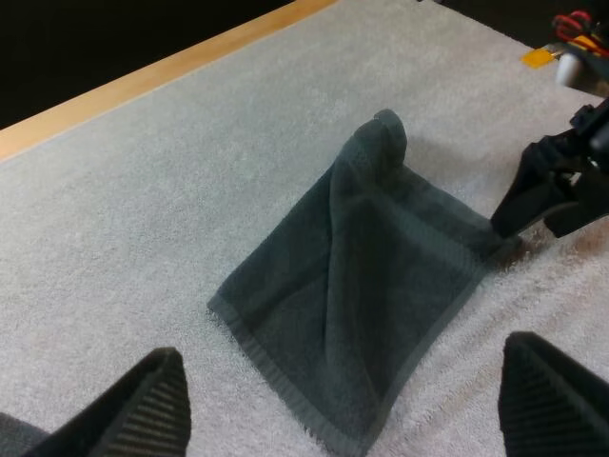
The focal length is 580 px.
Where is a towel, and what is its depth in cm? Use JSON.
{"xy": [337, 307], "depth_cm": 47.1}
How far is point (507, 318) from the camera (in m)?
0.464
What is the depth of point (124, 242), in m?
0.533
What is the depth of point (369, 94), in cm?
65.9
